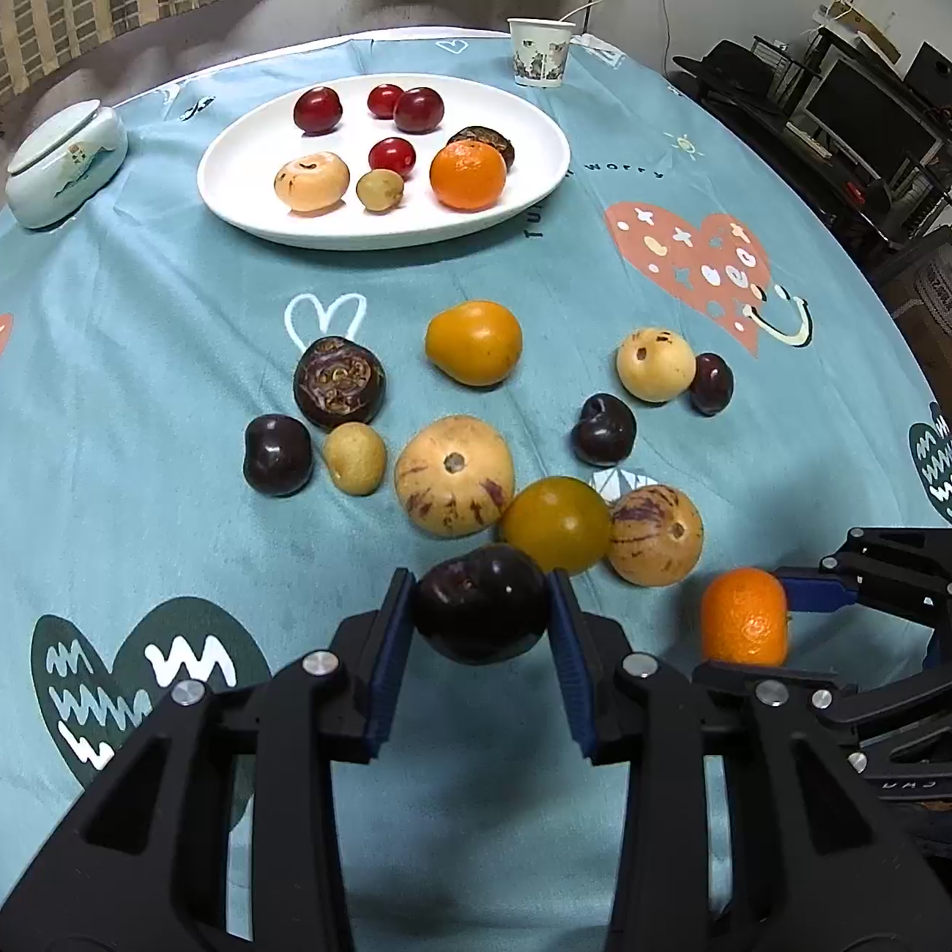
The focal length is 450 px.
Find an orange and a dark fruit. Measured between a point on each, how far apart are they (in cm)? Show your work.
Orange: pixel (744, 603), depth: about 13.2 cm
Dark fruit: pixel (480, 606), depth: about 10.4 cm
Gap across the image: about 9.3 cm
Depth gap = 13.2 - 10.4 = 2.8 cm
Distance = sqrt(gap across the image^2 + depth gap^2) = sqrt(9.3^2 + 2.8^2) = 9.7 cm
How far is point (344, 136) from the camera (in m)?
0.273
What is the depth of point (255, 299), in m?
0.206
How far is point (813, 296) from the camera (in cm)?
27.9
